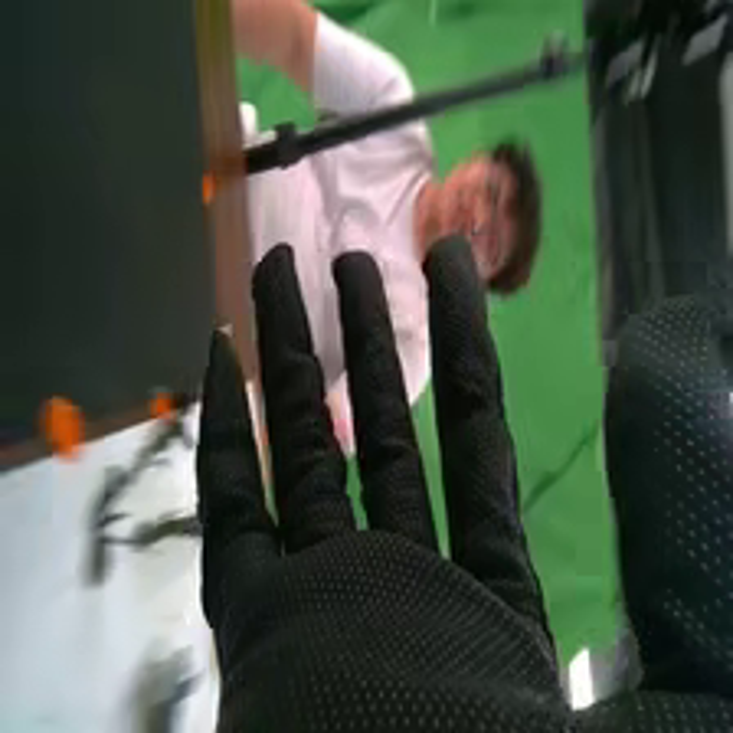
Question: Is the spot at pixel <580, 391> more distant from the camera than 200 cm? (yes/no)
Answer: no

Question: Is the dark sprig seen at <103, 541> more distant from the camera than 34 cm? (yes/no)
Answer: no

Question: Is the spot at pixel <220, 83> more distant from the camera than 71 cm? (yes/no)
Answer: no

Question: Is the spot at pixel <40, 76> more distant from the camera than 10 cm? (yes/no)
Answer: yes

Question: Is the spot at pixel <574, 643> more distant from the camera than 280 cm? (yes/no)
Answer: no

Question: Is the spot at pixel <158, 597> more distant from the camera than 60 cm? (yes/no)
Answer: no

